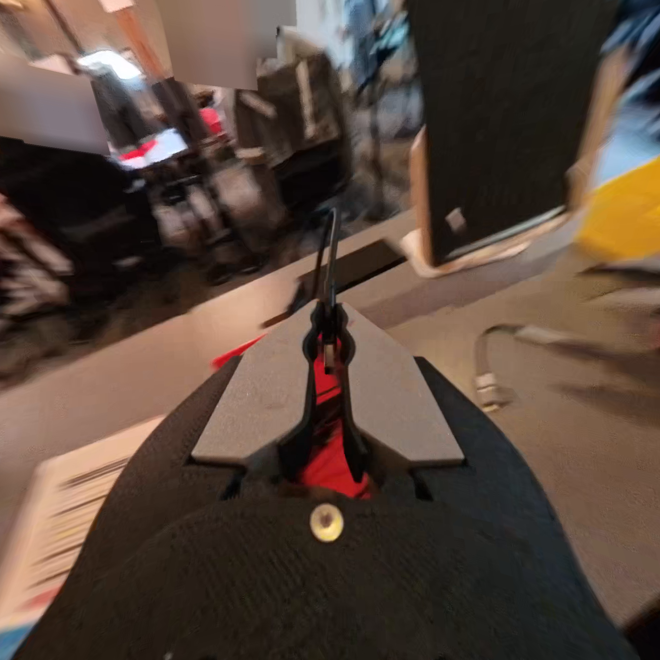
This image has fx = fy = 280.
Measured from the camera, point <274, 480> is 7.1 centimeters away.
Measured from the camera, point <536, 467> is 35.7 centimeters away.
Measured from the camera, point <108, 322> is 200.7 centimeters away.
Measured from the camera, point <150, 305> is 204.0 centimeters away.
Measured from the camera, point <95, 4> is 334.6 centimeters away.
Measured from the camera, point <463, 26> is 33.5 centimeters away.
